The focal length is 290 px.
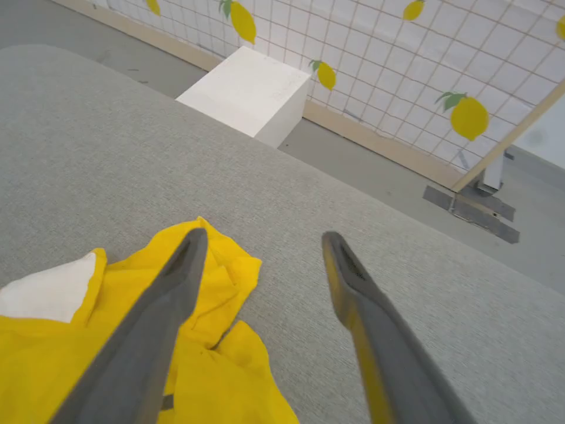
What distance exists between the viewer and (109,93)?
1.159 feet

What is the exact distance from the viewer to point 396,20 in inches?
22.64

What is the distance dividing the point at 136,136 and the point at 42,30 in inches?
44.46

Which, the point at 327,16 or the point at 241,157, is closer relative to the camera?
the point at 241,157

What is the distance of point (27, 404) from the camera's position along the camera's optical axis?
0.461ft

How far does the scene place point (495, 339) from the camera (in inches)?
10.19

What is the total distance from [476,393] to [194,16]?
3.176 feet

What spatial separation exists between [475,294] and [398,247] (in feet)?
0.25

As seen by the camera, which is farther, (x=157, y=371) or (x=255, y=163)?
(x=255, y=163)

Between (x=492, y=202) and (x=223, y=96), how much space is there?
737 millimetres

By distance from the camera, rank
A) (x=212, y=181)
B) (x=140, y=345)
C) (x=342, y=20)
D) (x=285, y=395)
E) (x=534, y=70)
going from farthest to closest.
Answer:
(x=342, y=20)
(x=534, y=70)
(x=212, y=181)
(x=285, y=395)
(x=140, y=345)

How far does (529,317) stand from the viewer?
27.9 cm

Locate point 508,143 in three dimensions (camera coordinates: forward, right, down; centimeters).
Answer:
(64.6, 47.6, -14.3)

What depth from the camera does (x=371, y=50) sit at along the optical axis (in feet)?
2.09

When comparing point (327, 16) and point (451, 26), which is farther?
point (327, 16)

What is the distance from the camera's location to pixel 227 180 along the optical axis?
30.2 cm

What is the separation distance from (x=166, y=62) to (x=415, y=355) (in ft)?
3.57

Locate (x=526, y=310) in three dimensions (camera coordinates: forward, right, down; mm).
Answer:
(283, 225, 91)

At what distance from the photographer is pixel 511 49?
20.62 inches

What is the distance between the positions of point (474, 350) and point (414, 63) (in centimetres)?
57.0

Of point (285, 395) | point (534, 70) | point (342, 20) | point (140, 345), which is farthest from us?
point (342, 20)

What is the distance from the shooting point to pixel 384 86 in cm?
68.5

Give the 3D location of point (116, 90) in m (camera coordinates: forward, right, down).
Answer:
(0.359, -0.216, -0.160)
